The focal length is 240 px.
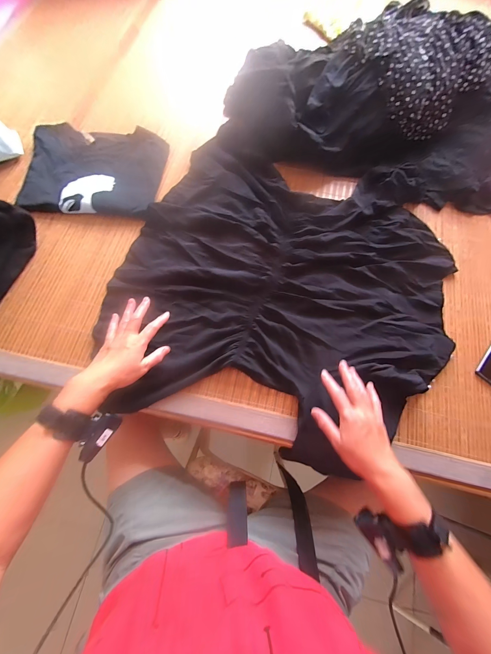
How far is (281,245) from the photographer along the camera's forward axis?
541 mm

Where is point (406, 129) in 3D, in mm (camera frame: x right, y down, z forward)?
(397, -489, 628)

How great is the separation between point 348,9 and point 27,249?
4.416ft

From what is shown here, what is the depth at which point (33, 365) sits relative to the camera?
0.429 meters

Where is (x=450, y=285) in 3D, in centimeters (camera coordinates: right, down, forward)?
(46.2, -9.3, 56.5)

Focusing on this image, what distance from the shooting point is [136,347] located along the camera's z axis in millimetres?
388

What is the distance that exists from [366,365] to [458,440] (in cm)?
21.1

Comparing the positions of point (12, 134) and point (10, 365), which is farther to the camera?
point (12, 134)

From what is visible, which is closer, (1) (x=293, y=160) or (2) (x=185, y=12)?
(1) (x=293, y=160)

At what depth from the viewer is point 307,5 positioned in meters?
0.931

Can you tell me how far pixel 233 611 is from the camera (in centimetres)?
21.5

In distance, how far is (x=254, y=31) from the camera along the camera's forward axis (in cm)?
86.6

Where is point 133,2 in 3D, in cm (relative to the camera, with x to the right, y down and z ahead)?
(-40.0, -114.4, 86.9)

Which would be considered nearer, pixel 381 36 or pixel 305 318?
pixel 305 318

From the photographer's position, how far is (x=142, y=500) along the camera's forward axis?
42.1 cm

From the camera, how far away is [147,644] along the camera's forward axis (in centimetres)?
17.2

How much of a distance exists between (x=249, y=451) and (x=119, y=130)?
1160mm

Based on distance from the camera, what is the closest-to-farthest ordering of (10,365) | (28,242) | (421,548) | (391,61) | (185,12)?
(421,548) → (10,365) → (28,242) → (391,61) → (185,12)

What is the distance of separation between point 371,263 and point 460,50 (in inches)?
22.91

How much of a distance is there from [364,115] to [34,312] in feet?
2.803

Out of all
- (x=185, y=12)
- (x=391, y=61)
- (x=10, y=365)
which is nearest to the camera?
(x=10, y=365)

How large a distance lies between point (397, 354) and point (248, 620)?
17.48 inches

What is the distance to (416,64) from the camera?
58.1 centimetres
